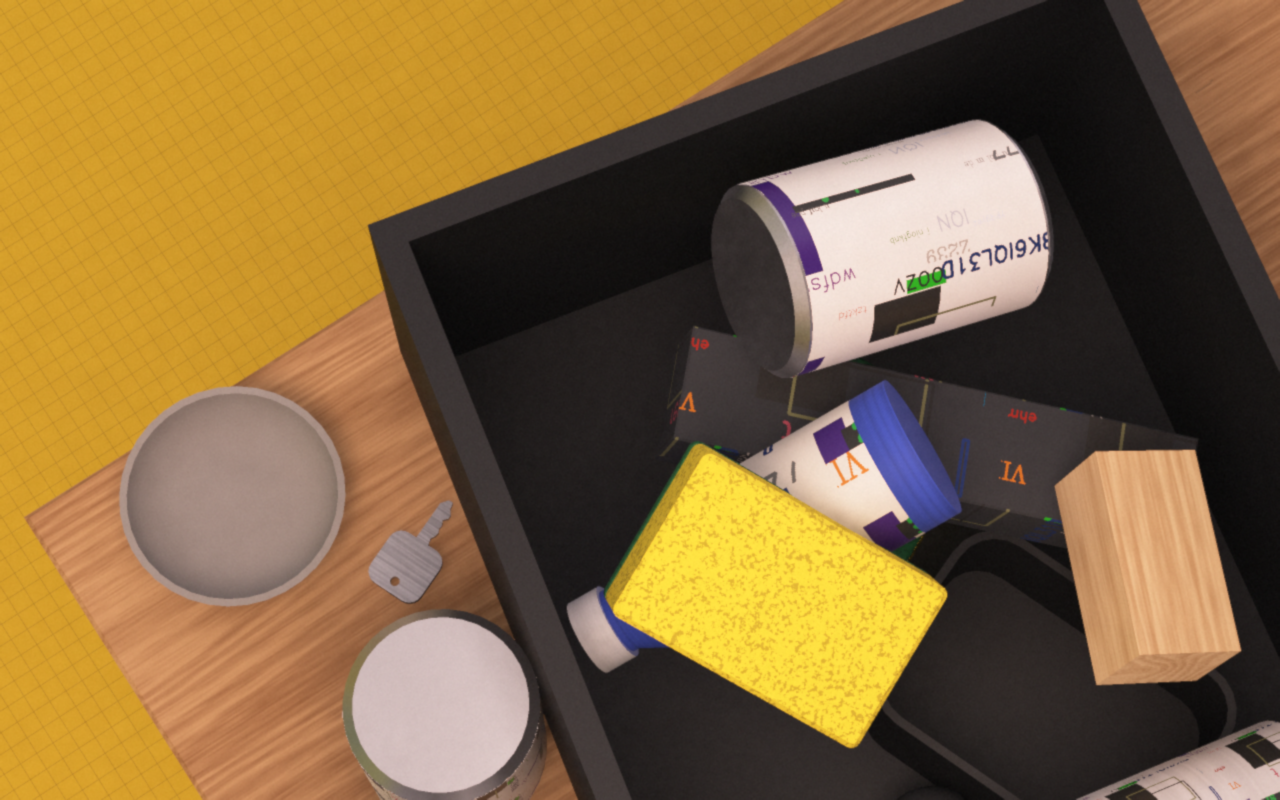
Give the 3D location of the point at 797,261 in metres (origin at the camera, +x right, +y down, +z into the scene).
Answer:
(0.057, -0.050, 1.098)

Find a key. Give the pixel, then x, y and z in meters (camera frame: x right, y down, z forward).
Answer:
(410, 559), at (-0.095, 0.066, 1.263)

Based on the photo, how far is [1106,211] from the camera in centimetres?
125.5

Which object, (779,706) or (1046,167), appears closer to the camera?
(779,706)

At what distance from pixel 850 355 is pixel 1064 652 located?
0.646 feet

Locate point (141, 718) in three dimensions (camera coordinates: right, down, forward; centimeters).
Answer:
(-31.4, 20.0, 192.5)

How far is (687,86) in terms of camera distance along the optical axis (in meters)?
2.036

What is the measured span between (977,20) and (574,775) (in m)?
0.326

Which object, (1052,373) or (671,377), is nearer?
(671,377)

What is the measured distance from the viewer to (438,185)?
79.42 inches

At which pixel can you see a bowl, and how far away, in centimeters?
(232, 496), 127.0 centimeters

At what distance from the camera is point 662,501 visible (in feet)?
3.611

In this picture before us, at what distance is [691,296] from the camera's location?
50.95 inches

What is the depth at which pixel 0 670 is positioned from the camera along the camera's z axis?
6.339ft

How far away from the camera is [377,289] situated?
199.8 cm

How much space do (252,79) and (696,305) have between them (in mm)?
813

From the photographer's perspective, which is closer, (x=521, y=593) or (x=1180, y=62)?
(x=521, y=593)

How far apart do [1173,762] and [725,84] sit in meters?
0.367

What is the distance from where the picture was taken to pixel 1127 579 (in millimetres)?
1115
